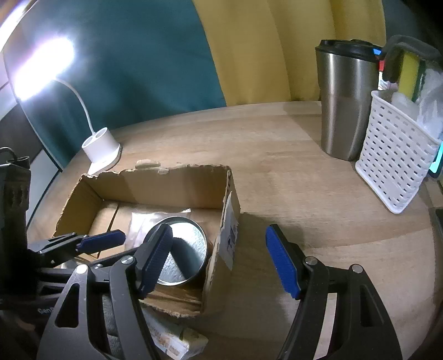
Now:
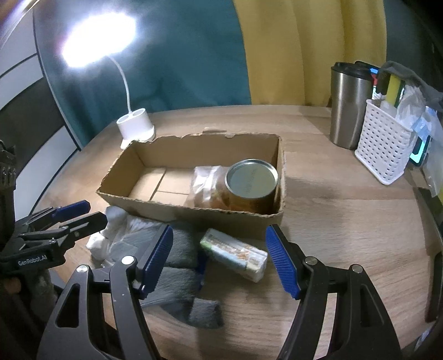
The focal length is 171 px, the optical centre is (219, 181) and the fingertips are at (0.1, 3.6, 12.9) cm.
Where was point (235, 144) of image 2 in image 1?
[173, 181]
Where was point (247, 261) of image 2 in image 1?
[167, 349]
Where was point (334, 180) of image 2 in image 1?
[325, 215]
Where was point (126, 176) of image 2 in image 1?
[82, 213]
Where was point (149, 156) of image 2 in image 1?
[102, 189]
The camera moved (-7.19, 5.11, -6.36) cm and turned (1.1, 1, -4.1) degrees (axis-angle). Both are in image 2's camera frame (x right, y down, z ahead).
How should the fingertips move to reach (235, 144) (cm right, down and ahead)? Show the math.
In image 1: (173, 181)
Lens distortion: small
With the camera's turn undone = (173, 181) rotated by (-1.1, -1, 4.1) degrees = (170, 181)
Parallax in x = 170 − 235 = -65 px
Pixels from centre = 170 − 219 = -49 px
Depth = (focal length × move right − pixels from centre × move ahead) ÷ parallax = (171 × (-7.19) − (-49) × (-6.36)) ÷ (-65) = (-1229.49 − 311.64) ÷ (-65) = -1541.13 ÷ (-65) = 23.7 cm
Right of the camera = (x − centre x) × depth ÷ focal length = (235 − 219) × 23.7 ÷ 171 = 2.2 cm
Down from the camera = (y − centre y) × depth ÷ focal length = (144 − 181) × 23.7 ÷ 171 = -5.1 cm
Offset = (right, down, depth) − fingertips = (2.2, -5.1, 23.7) − (0.1, 3.6, 12.9) = (2.1, -8.7, 10.8) cm
Between the fingers? no
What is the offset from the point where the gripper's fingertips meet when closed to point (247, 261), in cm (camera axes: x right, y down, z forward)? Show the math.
In image 1: (167, 349)
Lens distortion: too large to triangulate
Depth ≈ 13.4 cm
Right of the camera ≈ 2.4 cm
Down from the camera ≈ 6.9 cm
Offset = (right, down, depth) − fingertips = (2.4, 6.9, 13.4) − (0.1, 3.6, 12.9) = (2.3, 3.3, 0.5) cm
Between the fingers? no
